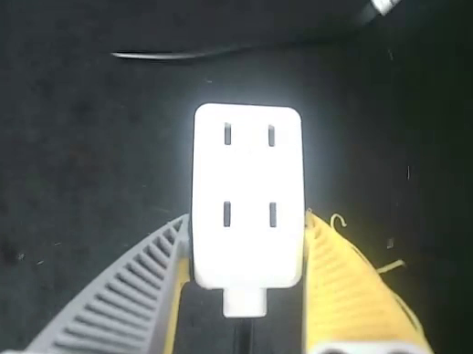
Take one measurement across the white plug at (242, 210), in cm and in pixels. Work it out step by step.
Real span ~ 3.3 cm
Endpoints: (192, 210), (303, 210)
Span in the image = 303 - 192 = 111 px
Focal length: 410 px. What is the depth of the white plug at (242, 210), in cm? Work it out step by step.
Depth = focal length * real span / span in the image = 410 * 3.3 / 111 = 12.2 cm
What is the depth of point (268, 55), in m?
0.200
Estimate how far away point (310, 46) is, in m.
0.199
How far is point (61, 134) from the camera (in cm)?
21.2
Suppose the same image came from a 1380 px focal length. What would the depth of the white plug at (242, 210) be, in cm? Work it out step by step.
Depth = focal length * real span / span in the image = 1380 * 3.3 / 111 = 41.0 cm
